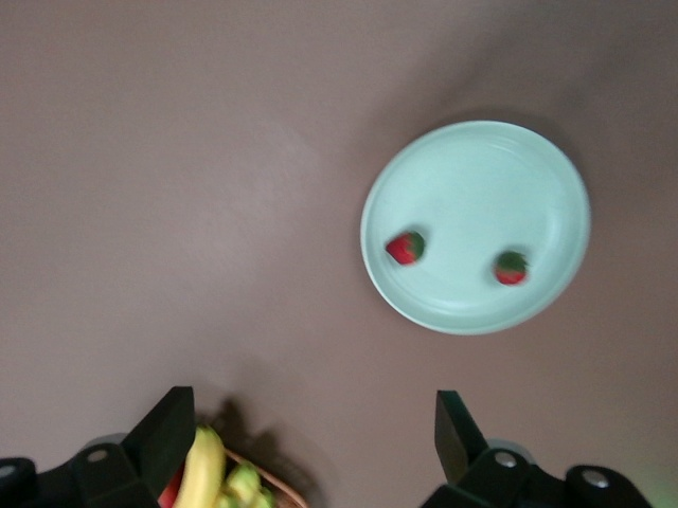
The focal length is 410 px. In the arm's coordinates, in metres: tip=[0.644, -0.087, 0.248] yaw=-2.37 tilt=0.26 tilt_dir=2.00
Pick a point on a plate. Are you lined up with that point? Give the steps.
Plate: pixel (477, 179)
Going straight down, the gripper lands at: (354, 237)
Offset right in the image ≈ 0.114 m
Offset up in the image ≈ 0.057 m
Image right, in the arm's axes = (cos(yaw), sin(yaw)) = (cos(-2.37), sin(-2.37)) = (-0.717, -0.697)
Image up, in the arm's axes = (-sin(yaw), cos(yaw)) = (0.697, -0.717)
Move = offset right × image right + offset up × image up = 0.114 × (-0.717, -0.697) + 0.057 × (0.697, -0.717) = (-0.042, -0.120) m
Target = tip + move = (0.644, -0.087) + (-0.042, -0.120) = (0.602, -0.207) m
Distance to move = √((-0.042)² + (-0.120)²) = 0.127 m
Lined up (within 0.02 m)? 0.127 ≥ 0.02, so no
